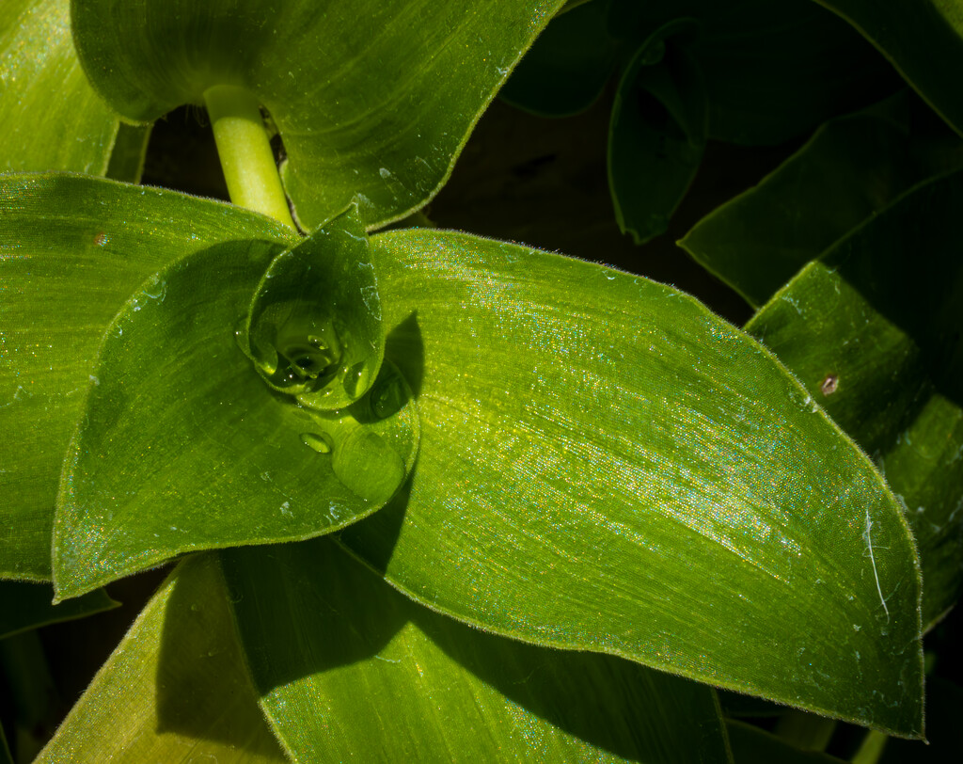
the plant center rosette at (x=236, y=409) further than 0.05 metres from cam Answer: yep
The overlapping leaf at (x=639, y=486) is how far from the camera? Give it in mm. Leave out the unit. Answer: 109
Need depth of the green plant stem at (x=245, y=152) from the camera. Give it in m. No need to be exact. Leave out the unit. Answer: 0.13
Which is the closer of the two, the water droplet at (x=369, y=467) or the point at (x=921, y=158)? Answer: water droplet at (x=369, y=467)
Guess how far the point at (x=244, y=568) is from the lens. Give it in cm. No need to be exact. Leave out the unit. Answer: 12
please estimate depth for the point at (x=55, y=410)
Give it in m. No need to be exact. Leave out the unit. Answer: 0.11
